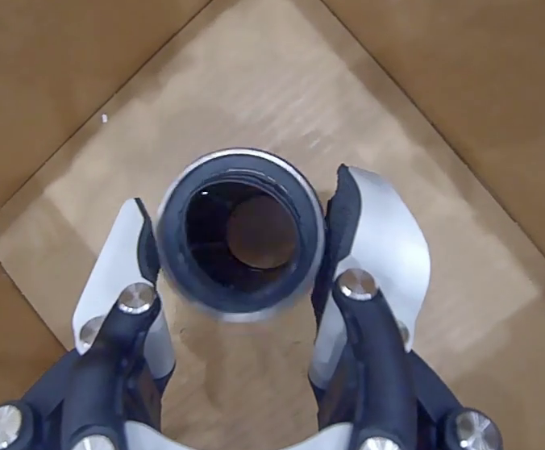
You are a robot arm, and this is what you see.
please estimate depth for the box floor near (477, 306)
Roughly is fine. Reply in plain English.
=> From the viewpoint of this photo, the box floor near (477, 306) is 182 mm away.
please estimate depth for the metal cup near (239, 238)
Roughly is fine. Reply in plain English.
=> From the viewpoint of this photo, the metal cup near (239, 238) is 187 mm away.
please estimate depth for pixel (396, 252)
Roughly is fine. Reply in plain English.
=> From the viewpoint of this photo, pixel (396, 252) is 93 mm away.
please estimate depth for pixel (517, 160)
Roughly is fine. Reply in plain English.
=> From the viewpoint of this photo, pixel (517, 160) is 134 mm away.
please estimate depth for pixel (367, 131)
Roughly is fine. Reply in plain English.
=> From the viewpoint of this photo, pixel (367, 131) is 178 mm away.
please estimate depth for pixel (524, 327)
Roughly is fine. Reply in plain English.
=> From the viewpoint of this photo, pixel (524, 327) is 181 mm away.
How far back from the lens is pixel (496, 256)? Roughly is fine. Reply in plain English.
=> The camera sees pixel (496, 256) at a depth of 179 mm.
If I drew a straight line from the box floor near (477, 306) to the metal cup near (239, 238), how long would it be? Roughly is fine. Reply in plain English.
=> The direct distance between the box floor near (477, 306) and the metal cup near (239, 238) works out to 116 mm.
